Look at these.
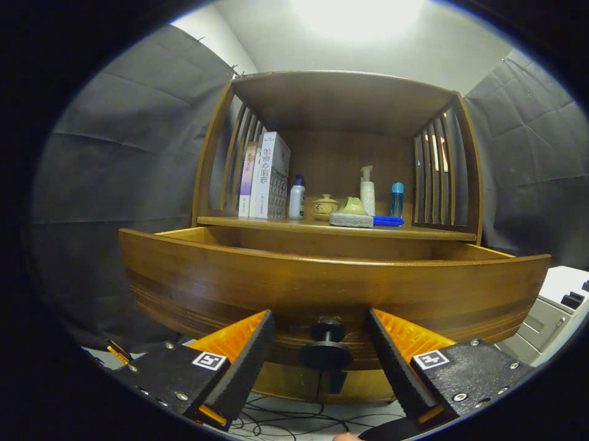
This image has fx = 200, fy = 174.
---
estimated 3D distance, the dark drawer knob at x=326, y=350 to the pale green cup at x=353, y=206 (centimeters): 27.2
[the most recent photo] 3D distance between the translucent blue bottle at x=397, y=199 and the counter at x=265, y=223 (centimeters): 39.9
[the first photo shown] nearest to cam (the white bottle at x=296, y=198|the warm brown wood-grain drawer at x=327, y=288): warm brown wood-grain drawer
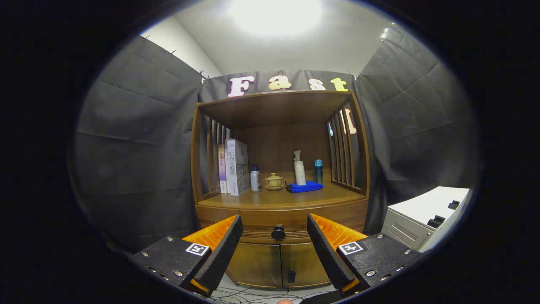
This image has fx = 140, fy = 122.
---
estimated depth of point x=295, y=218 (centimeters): 34.1
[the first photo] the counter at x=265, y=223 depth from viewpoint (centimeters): 32.7
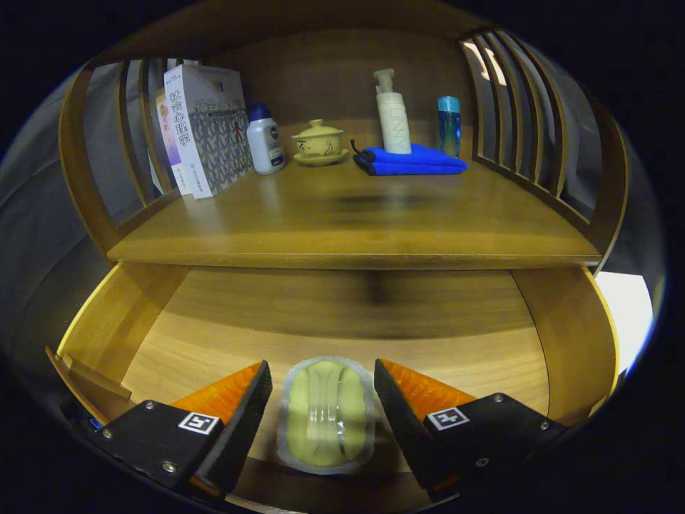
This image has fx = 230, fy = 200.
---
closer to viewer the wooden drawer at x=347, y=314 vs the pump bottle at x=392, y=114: wooden drawer
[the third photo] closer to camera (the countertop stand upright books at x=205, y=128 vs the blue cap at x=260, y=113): countertop stand upright books
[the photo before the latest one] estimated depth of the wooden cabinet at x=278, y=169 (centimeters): 71.7
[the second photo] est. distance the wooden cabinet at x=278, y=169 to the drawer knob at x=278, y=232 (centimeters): 43.9
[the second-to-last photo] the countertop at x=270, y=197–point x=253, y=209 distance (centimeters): 11.9
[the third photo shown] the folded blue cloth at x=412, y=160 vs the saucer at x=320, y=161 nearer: folded blue cloth
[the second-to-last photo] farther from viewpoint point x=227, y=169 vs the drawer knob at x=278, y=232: point x=227, y=169
